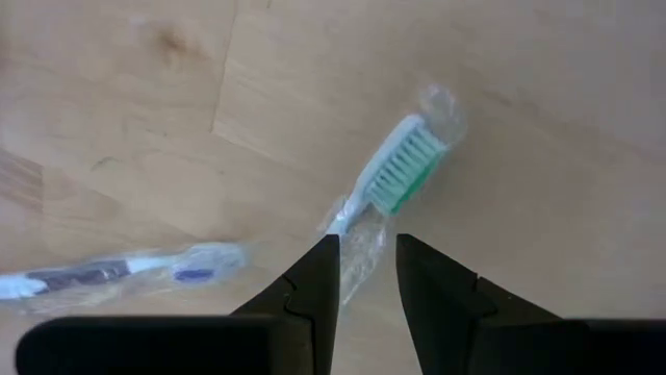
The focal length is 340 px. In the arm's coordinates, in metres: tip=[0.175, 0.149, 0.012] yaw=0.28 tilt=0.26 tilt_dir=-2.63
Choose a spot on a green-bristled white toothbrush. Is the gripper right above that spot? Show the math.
Green-bristled white toothbrush: pixel (390, 173)
Where the gripper would land: (376, 218)
Error right in the picture ~ 0.005 m
Error up in the picture ~ 0.019 m
Picture right, in the arm's axes = (cos(yaw), sin(yaw)) = (cos(0.28), sin(0.28)) = (0.961, 0.276)
Picture up, in the arm's axes = (-sin(yaw), cos(yaw)) = (-0.276, 0.961)
Move = error right * picture right + error up * picture up = 0.005 * (0.961, 0.276) + 0.019 * (-0.276, 0.961) = (0.000, 0.020) m
New position = tip + move = (0.175, 0.149) + (0.000, 0.020) = (0.175, 0.169) m
Length of the move = sqrt(0.000**2 + 0.020**2) = 0.02000 m
Lined up (within 0.02 m)? 0.02000 >= 0.02, so no
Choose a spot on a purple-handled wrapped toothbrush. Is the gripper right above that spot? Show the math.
Purple-handled wrapped toothbrush: pixel (105, 275)
Where the gripper would land: (376, 218)
Error right in the picture ~ -0.140 m
Error up in the picture ~ -0.053 m
Picture right, in the arm's axes = (cos(yaw), sin(yaw)) = (cos(0.28), sin(0.28)) = (0.961, 0.276)
Picture up, in the arm's axes = (-sin(yaw), cos(yaw)) = (-0.276, 0.961)
Move = error right * picture right + error up * picture up = -0.140 * (0.961, 0.276) + (-0.053) * (-0.276, 0.961) = (-0.120, -0.090) m
New position = tip + move = (0.175, 0.149) + (-0.120, -0.090) = (0.055, 0.059) m
Length of the move = sqrt((-0.120)**2 + (-0.090)**2) = 0.150 m
Lined up (within 0.02 m)? 0.150 >= 0.02, so no
